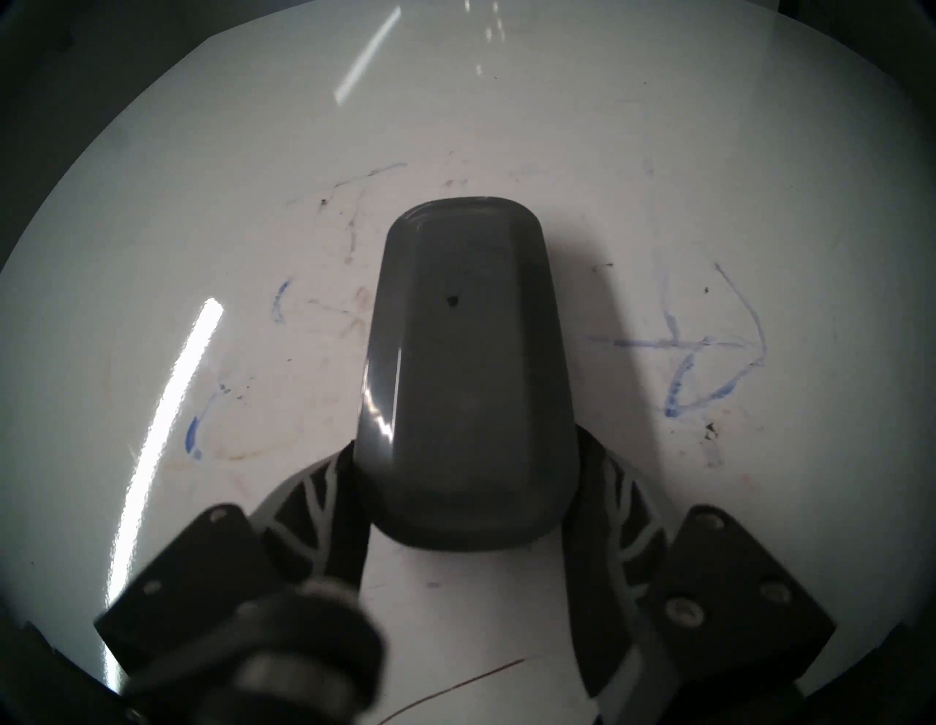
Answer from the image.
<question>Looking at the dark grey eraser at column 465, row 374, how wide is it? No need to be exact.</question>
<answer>6 centimeters or so.</answer>
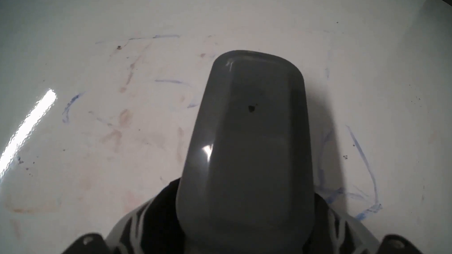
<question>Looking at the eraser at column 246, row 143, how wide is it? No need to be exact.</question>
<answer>6 centimeters or so.</answer>
